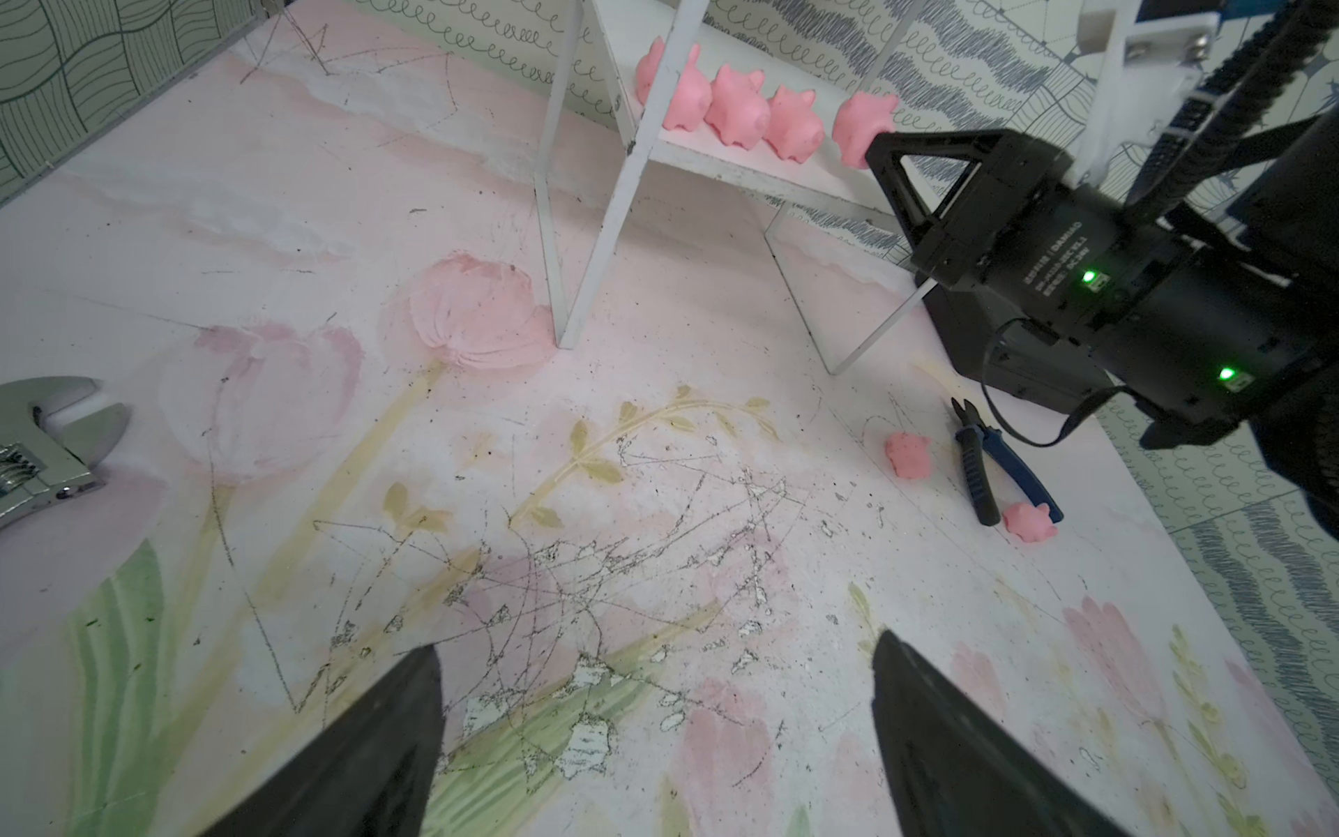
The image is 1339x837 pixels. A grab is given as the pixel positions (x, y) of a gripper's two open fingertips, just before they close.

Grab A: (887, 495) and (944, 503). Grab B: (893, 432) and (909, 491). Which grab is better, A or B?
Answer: B

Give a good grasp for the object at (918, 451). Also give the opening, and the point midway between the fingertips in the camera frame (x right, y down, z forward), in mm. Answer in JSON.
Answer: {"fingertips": [[900, 428], [914, 503]], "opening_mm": 80, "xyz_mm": [235, 50, 446]}

